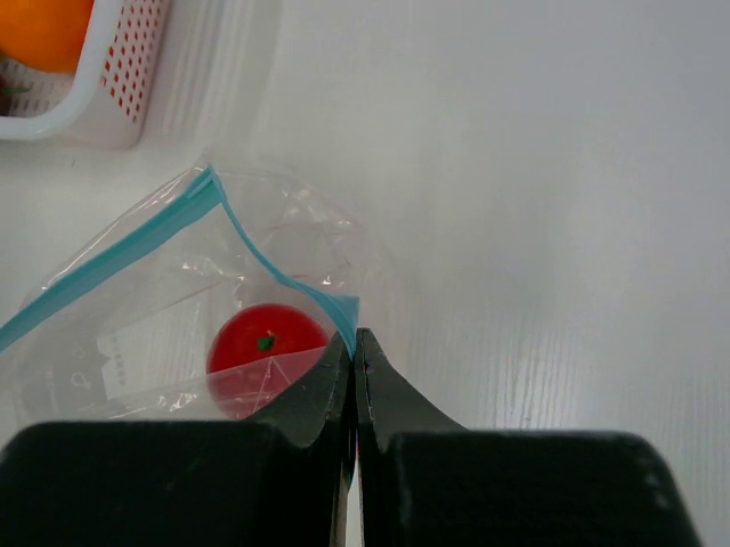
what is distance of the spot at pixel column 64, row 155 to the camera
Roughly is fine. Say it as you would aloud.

thirty-seven centimetres

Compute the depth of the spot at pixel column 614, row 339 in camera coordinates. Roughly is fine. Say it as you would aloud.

thirty centimetres

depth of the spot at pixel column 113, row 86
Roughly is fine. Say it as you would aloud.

thirty centimetres

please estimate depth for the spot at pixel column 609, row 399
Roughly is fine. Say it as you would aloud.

twenty-nine centimetres

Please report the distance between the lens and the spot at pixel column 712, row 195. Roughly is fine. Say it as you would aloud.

thirty-one centimetres

